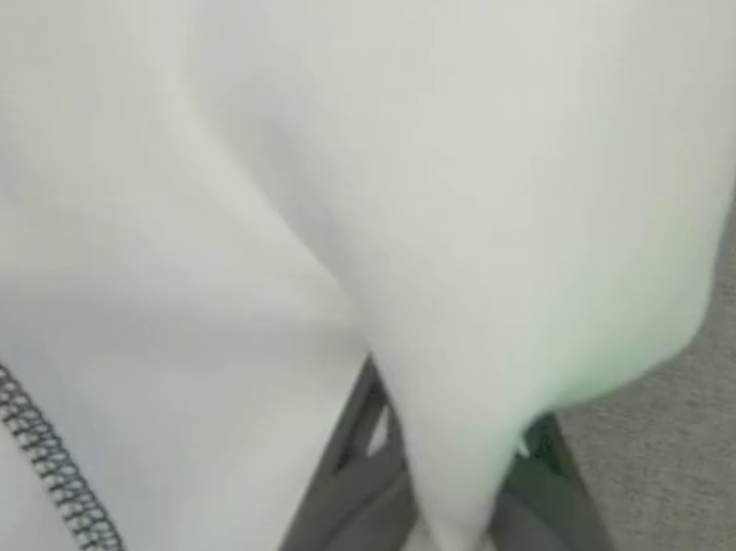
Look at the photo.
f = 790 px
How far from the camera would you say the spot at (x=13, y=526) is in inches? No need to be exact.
5 inches
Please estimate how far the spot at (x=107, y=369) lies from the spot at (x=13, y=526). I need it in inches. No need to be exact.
1 inch
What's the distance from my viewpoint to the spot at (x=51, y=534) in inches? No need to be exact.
5 inches
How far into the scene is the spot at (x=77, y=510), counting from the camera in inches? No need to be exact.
5 inches
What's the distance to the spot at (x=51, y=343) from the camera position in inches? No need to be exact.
5 inches
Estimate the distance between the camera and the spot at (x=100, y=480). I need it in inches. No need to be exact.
5 inches
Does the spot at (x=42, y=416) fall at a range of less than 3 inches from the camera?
No
